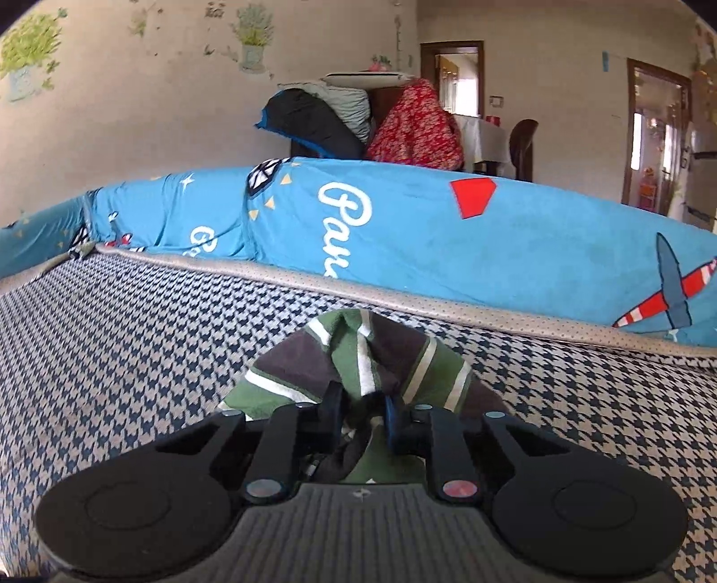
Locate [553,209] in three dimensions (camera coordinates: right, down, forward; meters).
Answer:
(0.241, -0.128, 0.355)

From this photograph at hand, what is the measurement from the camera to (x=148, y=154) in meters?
1.16

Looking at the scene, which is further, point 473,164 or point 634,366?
point 473,164

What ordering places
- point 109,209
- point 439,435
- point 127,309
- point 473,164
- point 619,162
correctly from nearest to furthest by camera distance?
point 439,435 → point 127,309 → point 109,209 → point 473,164 → point 619,162

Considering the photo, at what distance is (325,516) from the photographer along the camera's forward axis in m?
0.05

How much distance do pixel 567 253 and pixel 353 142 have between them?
1294mm

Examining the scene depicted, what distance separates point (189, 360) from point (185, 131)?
1454 millimetres

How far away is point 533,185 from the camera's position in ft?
1.22

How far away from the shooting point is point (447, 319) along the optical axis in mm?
398

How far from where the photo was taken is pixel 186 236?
594 mm

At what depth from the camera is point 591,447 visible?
212mm

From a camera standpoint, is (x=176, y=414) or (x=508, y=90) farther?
(x=508, y=90)

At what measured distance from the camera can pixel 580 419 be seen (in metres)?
0.24

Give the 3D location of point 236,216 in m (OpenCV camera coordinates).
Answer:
(-0.213, -0.164, 0.528)

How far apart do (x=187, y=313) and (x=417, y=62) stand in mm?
3472

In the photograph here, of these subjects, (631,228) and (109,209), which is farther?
(109,209)

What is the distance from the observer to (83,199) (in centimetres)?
71.2

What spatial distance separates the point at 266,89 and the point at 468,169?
46.89 inches

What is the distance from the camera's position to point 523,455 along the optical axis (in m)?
0.06

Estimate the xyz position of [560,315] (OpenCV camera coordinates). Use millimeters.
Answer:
(252, 4, 368)

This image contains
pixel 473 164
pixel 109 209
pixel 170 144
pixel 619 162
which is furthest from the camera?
pixel 619 162

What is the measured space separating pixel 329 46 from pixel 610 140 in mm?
2946

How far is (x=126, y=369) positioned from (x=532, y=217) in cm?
52.8
